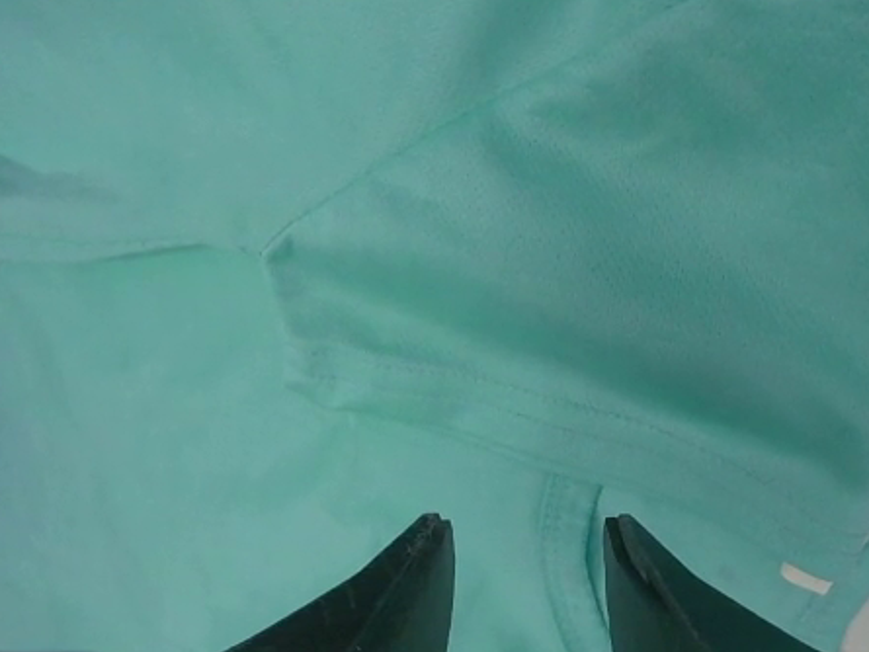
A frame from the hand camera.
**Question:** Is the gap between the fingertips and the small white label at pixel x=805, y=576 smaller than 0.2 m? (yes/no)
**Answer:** yes

